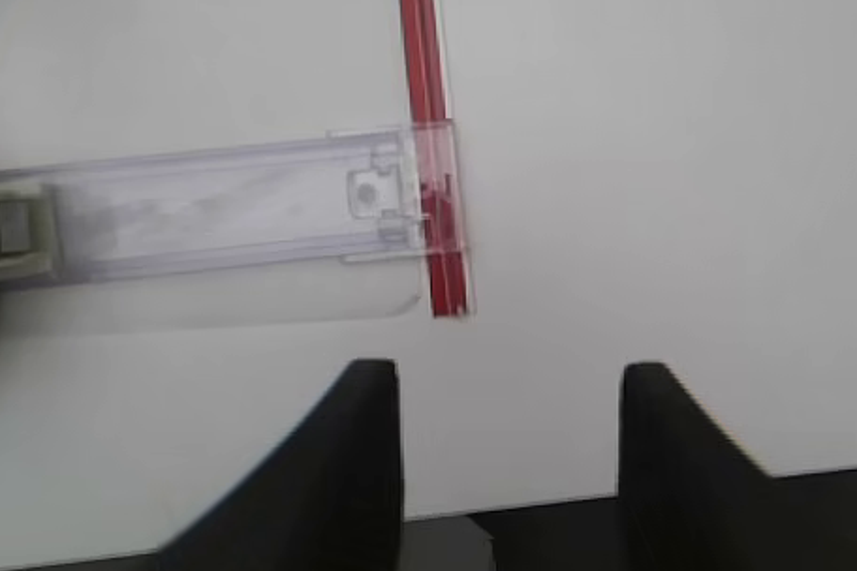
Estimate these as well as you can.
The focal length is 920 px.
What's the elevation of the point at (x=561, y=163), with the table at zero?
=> 0.0 cm
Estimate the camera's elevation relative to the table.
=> 26.6 cm
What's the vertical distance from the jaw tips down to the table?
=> 14.6 cm
